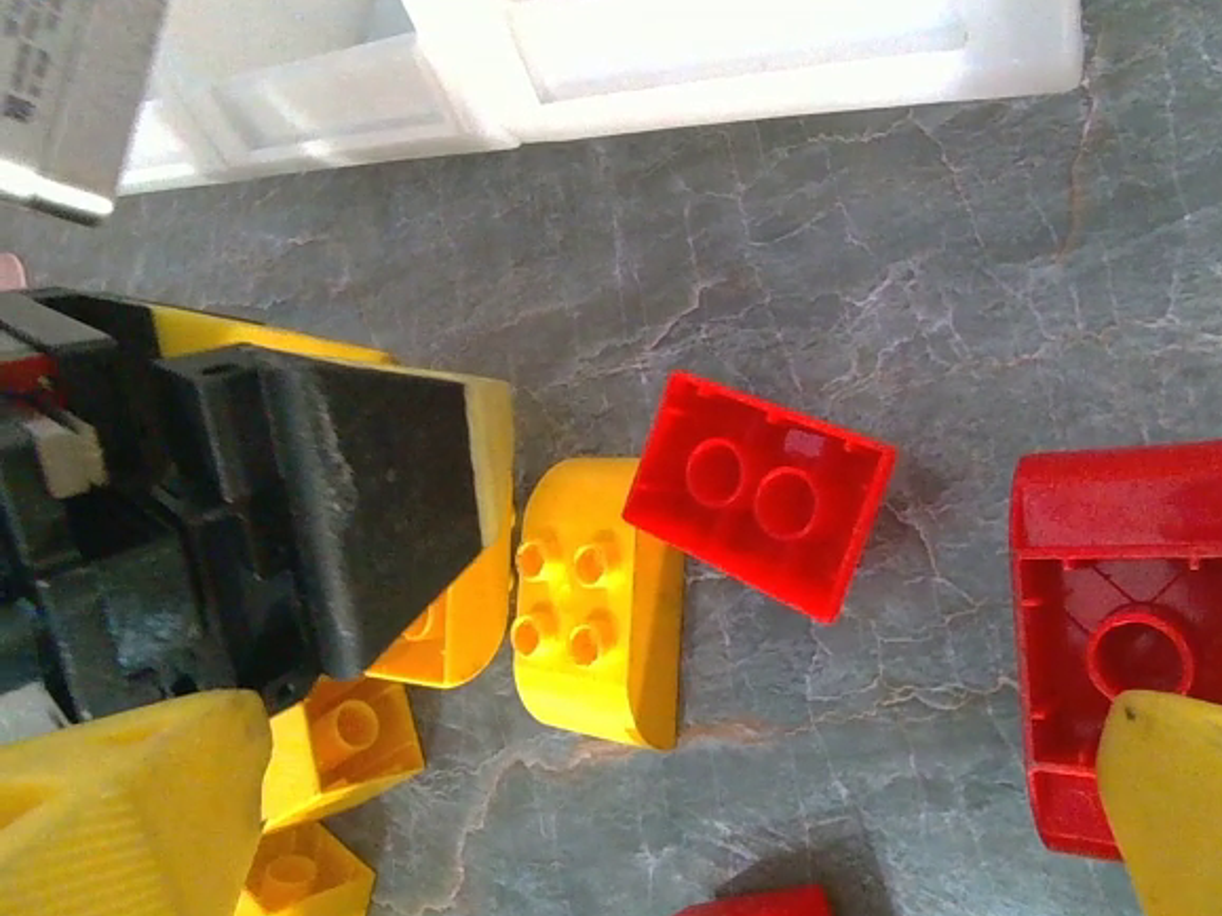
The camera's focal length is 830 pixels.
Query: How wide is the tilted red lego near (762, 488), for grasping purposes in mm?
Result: Approximately 32 millimetres
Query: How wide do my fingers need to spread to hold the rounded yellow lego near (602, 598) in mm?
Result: Approximately 37 millimetres
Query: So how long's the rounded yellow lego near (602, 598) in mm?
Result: Approximately 59 millimetres
